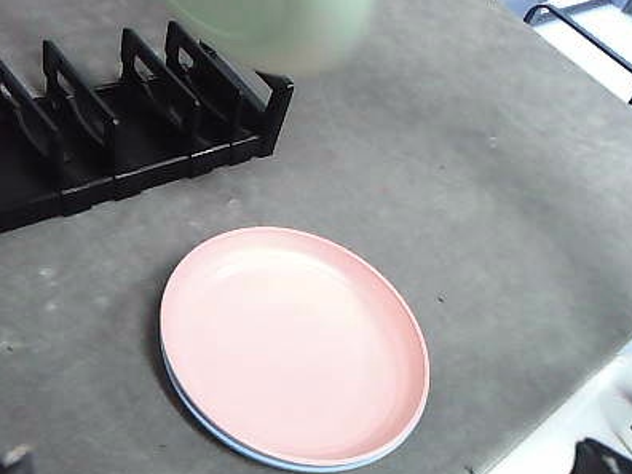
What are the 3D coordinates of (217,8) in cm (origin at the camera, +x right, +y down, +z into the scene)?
(-5.3, -12.4, 40.5)

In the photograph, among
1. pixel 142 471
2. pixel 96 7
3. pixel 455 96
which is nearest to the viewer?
pixel 142 471

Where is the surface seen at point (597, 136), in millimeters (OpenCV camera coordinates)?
(350, -124, 922)

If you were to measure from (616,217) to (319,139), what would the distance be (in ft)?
1.128

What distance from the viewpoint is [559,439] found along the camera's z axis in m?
0.568

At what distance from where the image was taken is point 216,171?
0.655m

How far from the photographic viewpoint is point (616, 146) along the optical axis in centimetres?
91.8

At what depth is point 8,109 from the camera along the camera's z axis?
1.919ft

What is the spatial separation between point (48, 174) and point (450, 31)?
60.9 centimetres

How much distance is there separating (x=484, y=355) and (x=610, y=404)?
11.6 cm

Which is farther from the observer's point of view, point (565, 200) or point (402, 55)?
point (402, 55)

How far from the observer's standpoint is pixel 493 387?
583 mm

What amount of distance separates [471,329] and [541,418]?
9.3cm

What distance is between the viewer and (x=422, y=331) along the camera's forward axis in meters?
0.601

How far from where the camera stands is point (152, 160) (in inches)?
24.78

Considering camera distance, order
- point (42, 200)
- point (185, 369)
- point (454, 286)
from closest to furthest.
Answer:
point (185, 369) < point (42, 200) < point (454, 286)

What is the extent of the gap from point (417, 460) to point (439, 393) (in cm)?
6.7

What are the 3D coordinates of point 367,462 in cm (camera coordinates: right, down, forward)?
(3.4, 14.9, 47.2)

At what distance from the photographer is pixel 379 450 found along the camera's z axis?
0.470 meters

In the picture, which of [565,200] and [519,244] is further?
[565,200]

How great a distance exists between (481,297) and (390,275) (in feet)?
0.287

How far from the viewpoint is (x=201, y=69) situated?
2.197ft
